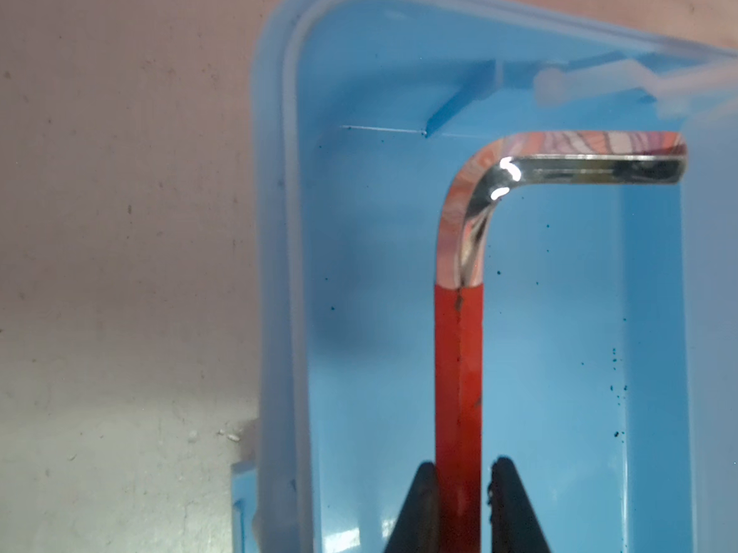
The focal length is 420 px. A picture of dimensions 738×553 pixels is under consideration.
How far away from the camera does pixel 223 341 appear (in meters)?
0.149

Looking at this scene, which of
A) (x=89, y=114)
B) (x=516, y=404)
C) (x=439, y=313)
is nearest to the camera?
(x=439, y=313)

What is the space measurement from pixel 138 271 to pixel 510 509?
122mm

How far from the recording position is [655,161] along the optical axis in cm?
7.2

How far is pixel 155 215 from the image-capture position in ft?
0.472

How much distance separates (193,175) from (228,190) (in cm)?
1.0

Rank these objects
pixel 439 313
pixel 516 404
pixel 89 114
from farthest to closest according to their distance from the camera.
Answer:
pixel 516 404 > pixel 89 114 > pixel 439 313

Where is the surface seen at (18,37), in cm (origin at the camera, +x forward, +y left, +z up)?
(13.6, 9.4, 6.3)

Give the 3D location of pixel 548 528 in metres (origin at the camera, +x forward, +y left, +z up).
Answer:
(0.173, -0.077, -0.101)

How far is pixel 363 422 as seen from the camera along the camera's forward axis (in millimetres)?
156

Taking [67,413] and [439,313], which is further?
[67,413]

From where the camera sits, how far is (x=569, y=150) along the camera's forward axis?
0.252ft

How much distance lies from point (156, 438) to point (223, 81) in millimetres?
106

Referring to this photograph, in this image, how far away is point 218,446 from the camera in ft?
0.495

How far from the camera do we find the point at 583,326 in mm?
172

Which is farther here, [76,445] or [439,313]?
[76,445]

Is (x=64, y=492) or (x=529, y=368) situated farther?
(x=529, y=368)

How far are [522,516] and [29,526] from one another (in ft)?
0.455

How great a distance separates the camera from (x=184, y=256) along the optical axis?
146 mm

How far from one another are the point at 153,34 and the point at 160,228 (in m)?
0.055

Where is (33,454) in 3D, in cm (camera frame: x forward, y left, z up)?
(14.3, 8.9, -4.5)

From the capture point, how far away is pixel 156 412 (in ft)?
0.483
